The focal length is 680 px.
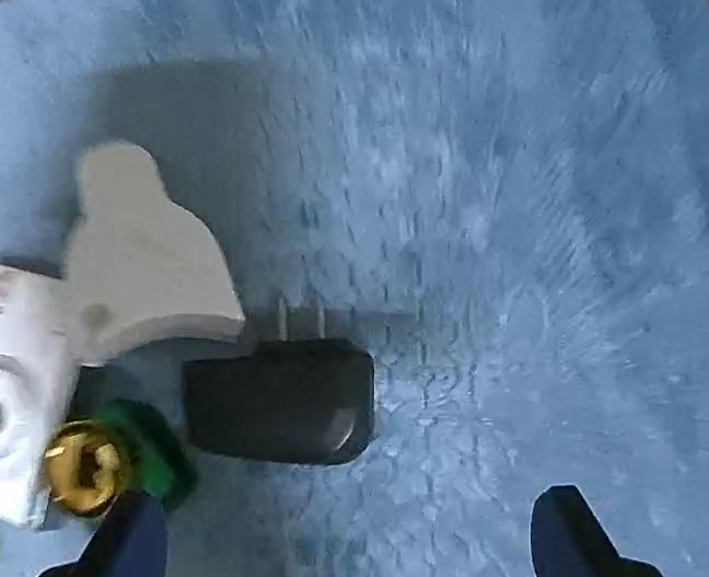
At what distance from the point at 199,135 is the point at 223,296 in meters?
0.07

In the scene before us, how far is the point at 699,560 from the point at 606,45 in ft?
0.60

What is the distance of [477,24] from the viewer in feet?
0.78

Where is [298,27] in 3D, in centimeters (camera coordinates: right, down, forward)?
(-2.2, -10.1, 24.8)

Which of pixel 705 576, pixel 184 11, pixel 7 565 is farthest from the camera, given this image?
pixel 184 11

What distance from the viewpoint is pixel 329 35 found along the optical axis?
245 mm

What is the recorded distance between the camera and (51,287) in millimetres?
216

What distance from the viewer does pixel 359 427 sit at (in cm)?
19.2

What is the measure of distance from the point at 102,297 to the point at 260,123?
0.09 m

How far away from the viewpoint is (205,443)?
19.7cm

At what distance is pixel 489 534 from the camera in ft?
0.64

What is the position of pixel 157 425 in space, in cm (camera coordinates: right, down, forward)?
(-6.3, 4.4, 20.8)

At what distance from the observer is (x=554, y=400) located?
204mm

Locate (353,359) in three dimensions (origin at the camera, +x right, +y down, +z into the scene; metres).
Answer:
(0.000, 0.021, 0.195)

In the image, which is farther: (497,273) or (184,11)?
(184,11)

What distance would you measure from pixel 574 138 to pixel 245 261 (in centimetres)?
12.1

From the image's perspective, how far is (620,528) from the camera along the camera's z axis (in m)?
0.19

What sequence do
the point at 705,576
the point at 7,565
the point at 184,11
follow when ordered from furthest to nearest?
the point at 184,11, the point at 7,565, the point at 705,576

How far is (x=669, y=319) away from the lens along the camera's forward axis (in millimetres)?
204

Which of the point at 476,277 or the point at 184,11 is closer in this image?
the point at 476,277

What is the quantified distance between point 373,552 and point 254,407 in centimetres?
5.9

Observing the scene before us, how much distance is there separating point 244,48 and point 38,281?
11.7 cm

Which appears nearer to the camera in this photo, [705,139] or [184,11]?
[705,139]
